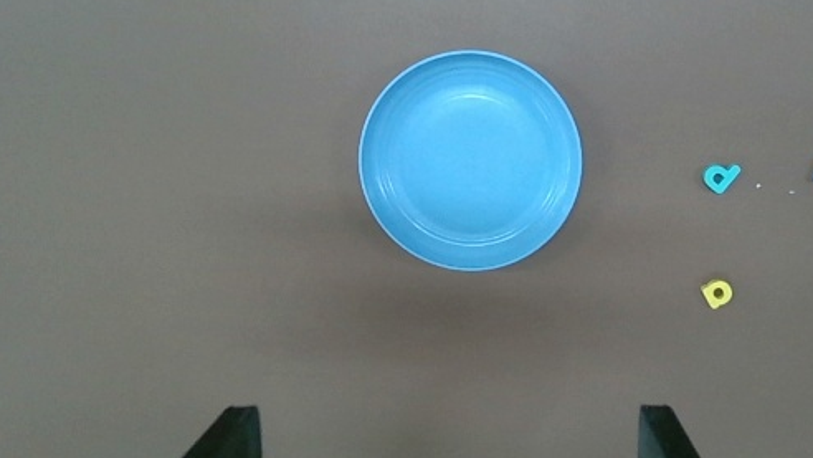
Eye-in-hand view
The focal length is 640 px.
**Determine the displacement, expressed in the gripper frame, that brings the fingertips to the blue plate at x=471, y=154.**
Left 9 millimetres, then up 46 millimetres, then forward 426 millimetres

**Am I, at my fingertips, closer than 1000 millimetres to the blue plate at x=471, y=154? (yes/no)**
Yes

